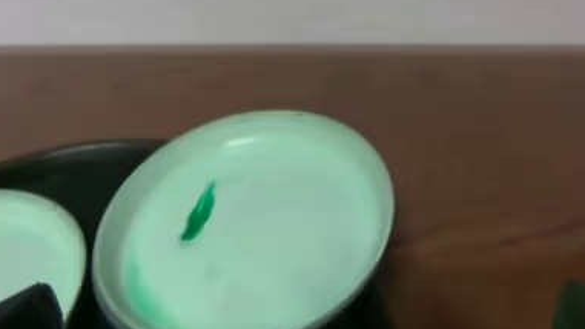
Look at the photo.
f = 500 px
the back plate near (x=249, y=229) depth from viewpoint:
33.3 centimetres
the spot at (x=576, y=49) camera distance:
55.7 centimetres
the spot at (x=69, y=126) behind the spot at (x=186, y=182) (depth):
12.2 centimetres
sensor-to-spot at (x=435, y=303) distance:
29.4 centimetres
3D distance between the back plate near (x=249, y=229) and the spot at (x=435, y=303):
12.5 centimetres
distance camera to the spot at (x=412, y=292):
30.1 centimetres
